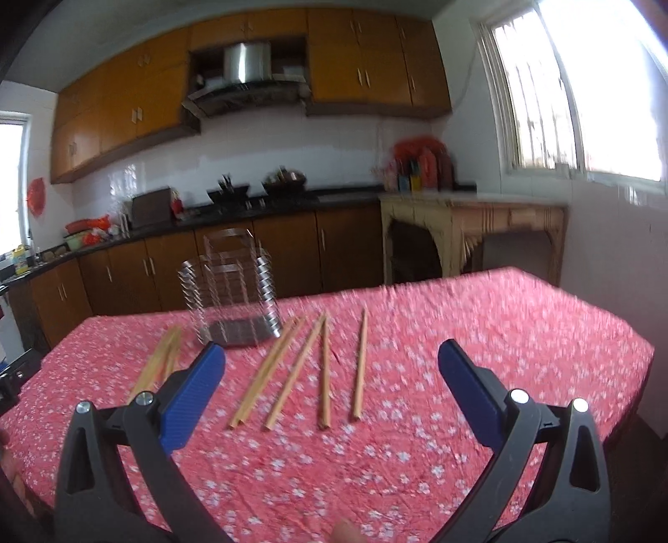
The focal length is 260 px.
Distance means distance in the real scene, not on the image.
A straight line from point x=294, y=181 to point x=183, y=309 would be 1.1 meters long.
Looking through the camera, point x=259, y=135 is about 1.7 meters away.
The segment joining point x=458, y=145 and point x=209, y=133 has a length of 2.0 meters.
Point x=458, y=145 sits 1.6 meters from the camera.
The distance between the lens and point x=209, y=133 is 1.7 meters.
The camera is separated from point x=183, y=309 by 1.5 meters.
